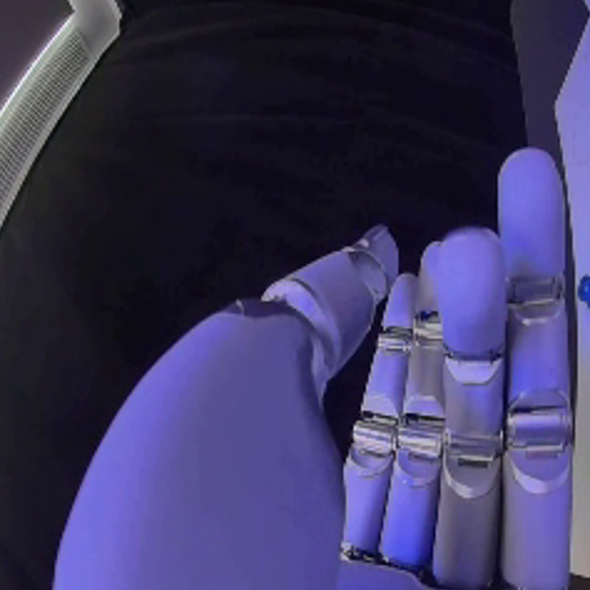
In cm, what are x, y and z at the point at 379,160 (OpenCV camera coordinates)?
(20.2, -26.8, 80.1)

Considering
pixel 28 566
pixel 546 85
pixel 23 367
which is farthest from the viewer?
pixel 23 367

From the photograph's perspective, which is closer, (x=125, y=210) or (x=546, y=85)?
(x=546, y=85)

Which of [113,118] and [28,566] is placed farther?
[113,118]

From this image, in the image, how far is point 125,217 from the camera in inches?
34.74

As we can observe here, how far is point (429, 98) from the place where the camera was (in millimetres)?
869

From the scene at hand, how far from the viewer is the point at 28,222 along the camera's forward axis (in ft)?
3.23

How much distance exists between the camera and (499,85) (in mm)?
875

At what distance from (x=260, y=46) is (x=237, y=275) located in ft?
2.38

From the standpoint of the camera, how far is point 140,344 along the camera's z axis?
0.73 m

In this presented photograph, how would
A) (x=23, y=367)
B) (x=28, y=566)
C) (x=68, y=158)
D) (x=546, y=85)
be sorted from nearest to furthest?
(x=546, y=85) → (x=28, y=566) → (x=23, y=367) → (x=68, y=158)

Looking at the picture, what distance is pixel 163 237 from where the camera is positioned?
32.59 inches

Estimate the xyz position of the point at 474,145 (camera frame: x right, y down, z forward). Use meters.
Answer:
(0.456, -0.326, 0.788)

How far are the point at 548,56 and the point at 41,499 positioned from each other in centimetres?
120.8

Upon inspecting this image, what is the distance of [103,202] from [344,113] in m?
0.72

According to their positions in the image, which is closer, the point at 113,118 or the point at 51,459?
the point at 51,459

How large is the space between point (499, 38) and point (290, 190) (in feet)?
3.02

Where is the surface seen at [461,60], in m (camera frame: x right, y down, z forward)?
(0.514, -0.617, 0.927)

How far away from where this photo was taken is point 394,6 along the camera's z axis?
1077mm

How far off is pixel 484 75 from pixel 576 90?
81.4cm

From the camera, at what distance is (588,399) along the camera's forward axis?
17.8cm

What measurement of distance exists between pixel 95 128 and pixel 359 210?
98.9 cm

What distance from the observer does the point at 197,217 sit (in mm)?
827
